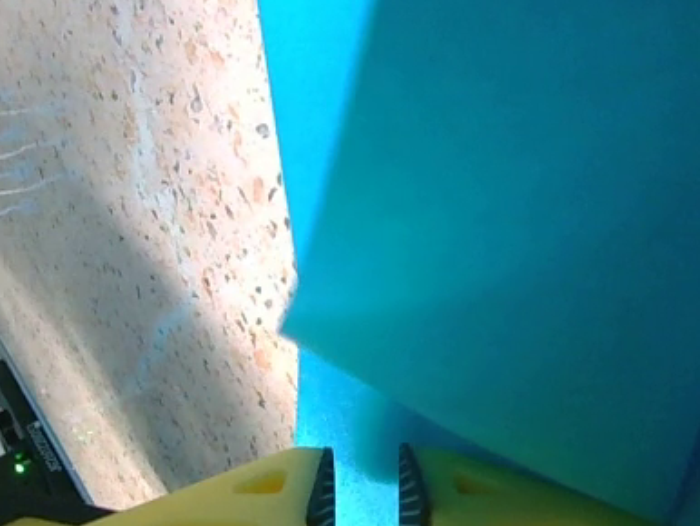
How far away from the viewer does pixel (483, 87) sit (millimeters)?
62 mm
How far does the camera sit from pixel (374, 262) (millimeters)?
81 mm
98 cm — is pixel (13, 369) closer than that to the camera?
yep
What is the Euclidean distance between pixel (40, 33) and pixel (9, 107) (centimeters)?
6.5 cm
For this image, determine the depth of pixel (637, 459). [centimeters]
6.5 cm
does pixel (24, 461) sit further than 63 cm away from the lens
nope
